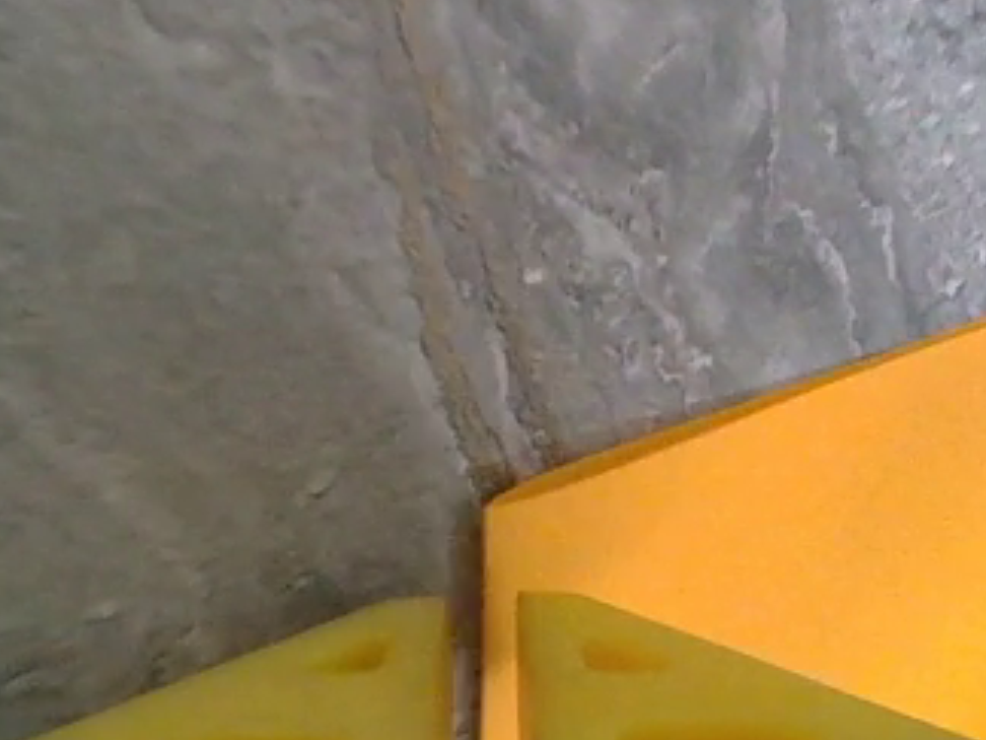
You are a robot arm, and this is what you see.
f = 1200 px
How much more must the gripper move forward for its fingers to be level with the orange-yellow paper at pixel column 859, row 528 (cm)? Roughly 3.2 centimeters ahead of the tips.
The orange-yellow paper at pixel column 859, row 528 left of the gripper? no
